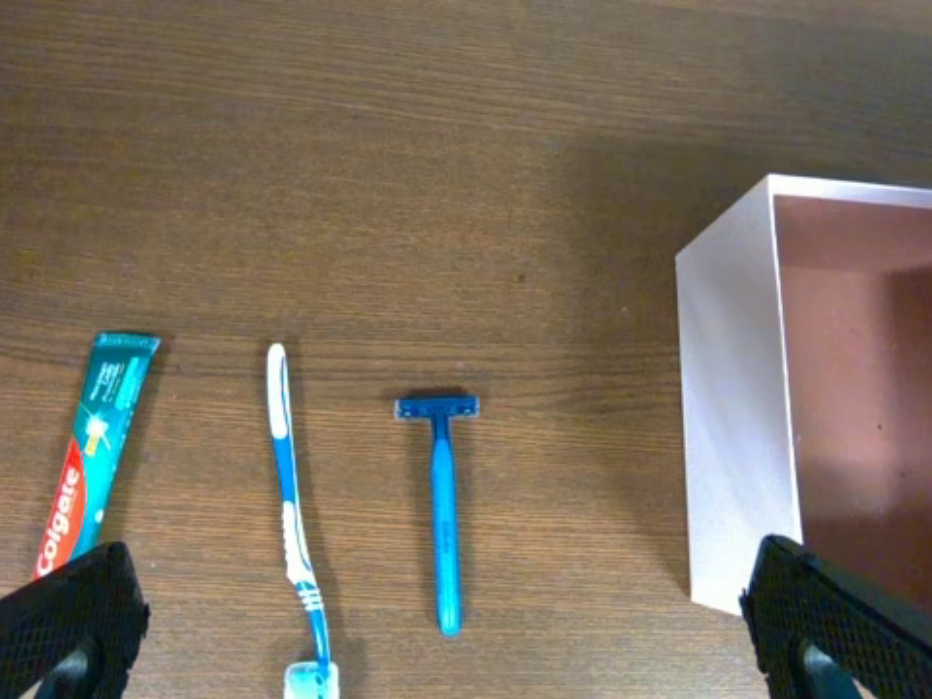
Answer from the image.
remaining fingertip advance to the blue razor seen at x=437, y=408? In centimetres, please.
20.4
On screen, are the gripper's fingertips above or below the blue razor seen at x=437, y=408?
below
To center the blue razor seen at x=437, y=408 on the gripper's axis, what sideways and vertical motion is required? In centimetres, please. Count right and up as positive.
-0.6, -9.5
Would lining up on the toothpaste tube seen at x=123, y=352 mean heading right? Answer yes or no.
no
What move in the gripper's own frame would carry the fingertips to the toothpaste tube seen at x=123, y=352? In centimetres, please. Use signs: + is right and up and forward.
-16.2, -6.6, 20.9
